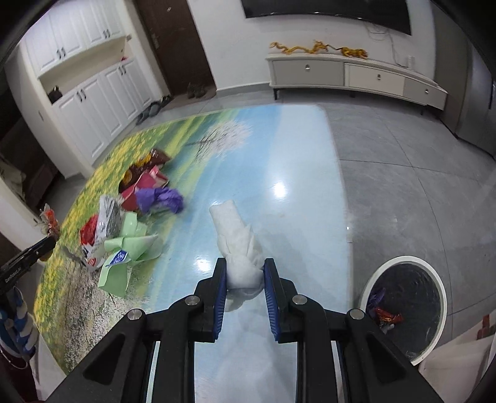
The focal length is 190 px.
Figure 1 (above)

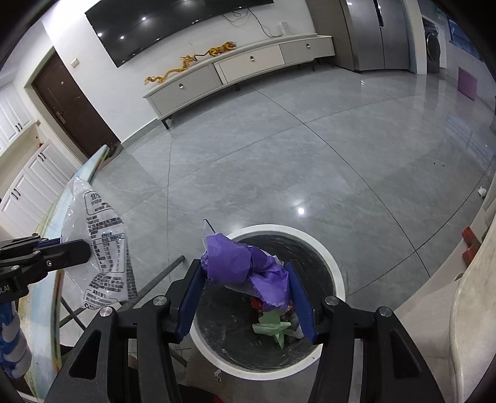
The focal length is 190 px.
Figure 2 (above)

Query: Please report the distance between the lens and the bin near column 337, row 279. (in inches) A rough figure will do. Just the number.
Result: 10
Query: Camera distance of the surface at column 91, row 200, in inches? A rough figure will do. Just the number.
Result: 5
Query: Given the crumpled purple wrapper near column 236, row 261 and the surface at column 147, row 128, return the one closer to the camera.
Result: crumpled purple wrapper near column 236, row 261
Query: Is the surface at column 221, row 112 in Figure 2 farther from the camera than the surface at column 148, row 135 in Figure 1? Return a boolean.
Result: True
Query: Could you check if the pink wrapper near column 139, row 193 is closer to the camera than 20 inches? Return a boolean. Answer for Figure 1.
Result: True
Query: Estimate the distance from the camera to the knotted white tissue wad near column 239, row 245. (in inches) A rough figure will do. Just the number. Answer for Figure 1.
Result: 5
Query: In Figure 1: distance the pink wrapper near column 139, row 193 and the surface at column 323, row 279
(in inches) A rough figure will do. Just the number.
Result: 9
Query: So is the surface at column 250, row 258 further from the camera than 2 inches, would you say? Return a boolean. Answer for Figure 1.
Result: True
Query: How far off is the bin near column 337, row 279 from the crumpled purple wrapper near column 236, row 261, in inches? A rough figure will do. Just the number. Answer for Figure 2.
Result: 8
